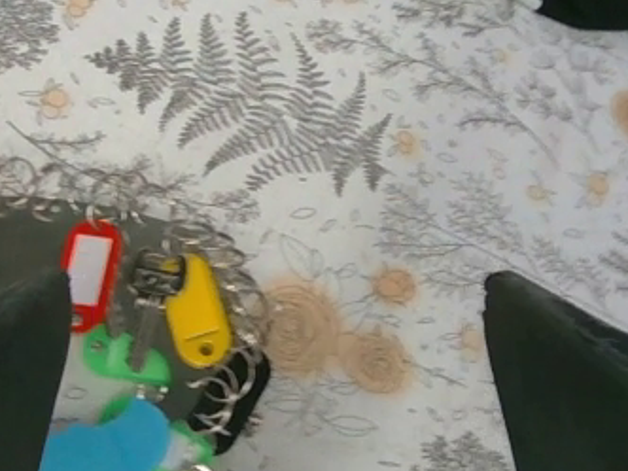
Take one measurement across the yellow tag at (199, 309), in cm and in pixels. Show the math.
Actual span ~ 2.3 cm
Endpoints: (168, 319), (222, 303)
Span in the image = sqrt((222 - 168)**2 + (319 - 303)**2) = 56 px
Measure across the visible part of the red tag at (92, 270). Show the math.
Actual span ~ 4.5 cm
Endpoints: (92, 224), (92, 328)
Span in the image = 328 - 224 = 104 px
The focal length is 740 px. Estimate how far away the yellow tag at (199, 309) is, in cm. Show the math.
Distance = focal length * actual span / span in the image = 740 * 2.3 / 56 = 30.4 cm
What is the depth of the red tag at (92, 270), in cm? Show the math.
Distance = focal length * actual span / span in the image = 740 * 4.5 / 104 = 32.0 cm
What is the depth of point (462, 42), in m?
0.43
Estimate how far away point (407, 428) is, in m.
0.32
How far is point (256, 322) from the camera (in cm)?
32.6
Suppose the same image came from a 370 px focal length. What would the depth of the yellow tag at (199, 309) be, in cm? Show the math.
Distance = focal length * actual span / span in the image = 370 * 2.3 / 56 = 15.2 cm
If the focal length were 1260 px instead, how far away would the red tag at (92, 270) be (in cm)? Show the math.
Distance = focal length * actual span / span in the image = 1260 * 4.5 / 104 = 54.5 cm
